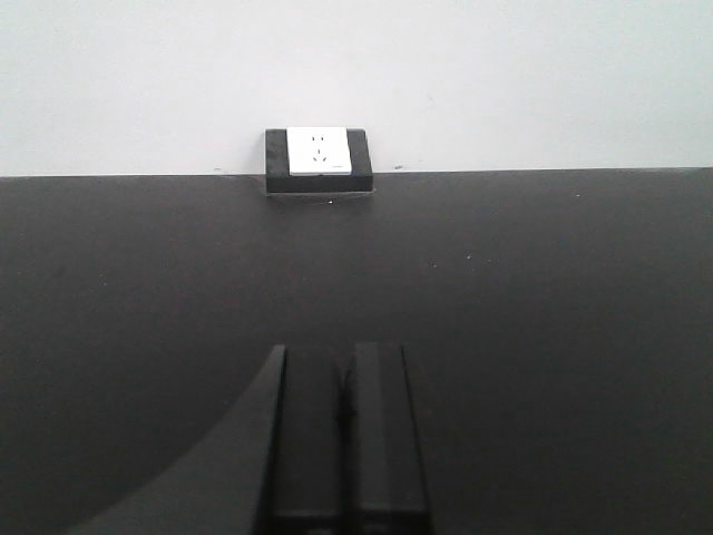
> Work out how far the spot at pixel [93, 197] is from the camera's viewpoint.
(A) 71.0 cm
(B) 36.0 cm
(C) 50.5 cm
(A)
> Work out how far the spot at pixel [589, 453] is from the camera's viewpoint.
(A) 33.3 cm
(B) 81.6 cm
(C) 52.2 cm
(A)
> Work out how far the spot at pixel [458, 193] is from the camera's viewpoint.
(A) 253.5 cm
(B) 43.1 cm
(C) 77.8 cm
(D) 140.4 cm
(C)
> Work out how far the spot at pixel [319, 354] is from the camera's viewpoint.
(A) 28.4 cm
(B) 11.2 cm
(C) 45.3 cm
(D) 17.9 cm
(B)
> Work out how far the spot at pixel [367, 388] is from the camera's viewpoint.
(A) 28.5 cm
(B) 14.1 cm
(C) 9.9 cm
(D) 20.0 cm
(C)
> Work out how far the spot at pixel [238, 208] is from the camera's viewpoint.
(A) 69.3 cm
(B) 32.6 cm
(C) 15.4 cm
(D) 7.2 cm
(A)
